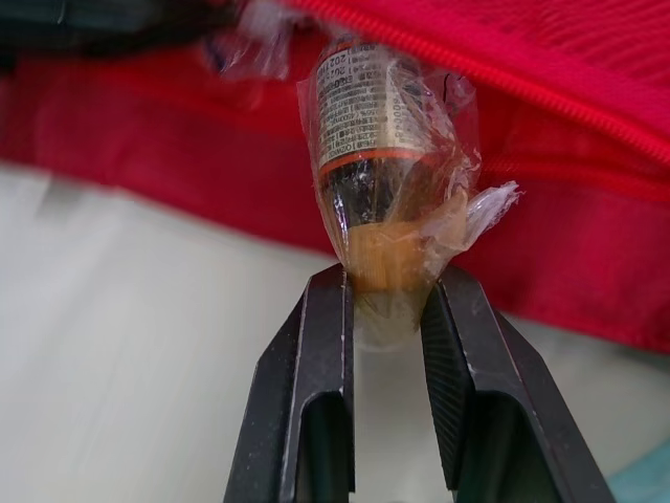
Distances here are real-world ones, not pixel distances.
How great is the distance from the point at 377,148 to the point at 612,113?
5.2 centimetres

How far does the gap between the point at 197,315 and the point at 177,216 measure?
0.111 ft

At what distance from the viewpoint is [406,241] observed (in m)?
0.08

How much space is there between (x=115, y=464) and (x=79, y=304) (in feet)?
0.17

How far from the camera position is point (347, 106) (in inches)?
3.39

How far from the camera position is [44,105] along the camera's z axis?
5.52 inches

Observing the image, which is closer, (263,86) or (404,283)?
(404,283)

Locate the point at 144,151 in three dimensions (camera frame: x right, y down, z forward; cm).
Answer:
(-6.3, -3.3, 13.5)

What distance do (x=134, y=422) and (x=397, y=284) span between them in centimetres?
9.2

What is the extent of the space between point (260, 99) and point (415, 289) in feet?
0.27

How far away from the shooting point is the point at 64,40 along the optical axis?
0.12 metres

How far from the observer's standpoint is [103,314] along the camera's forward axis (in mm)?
130

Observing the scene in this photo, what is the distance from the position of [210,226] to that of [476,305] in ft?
0.29

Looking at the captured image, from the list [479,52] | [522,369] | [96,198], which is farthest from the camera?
[96,198]

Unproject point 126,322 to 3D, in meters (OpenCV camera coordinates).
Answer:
(-0.066, 0.022, 0.128)

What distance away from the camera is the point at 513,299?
9.8 centimetres

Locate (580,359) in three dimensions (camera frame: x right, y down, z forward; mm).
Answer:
(60, 26, 99)

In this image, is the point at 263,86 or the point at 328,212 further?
the point at 263,86

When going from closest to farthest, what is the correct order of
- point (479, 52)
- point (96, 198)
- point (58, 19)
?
point (479, 52), point (58, 19), point (96, 198)

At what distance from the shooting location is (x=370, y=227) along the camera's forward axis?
0.08 metres

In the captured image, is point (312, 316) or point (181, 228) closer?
point (312, 316)

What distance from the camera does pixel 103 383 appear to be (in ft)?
0.41

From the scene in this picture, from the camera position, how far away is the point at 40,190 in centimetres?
14.6
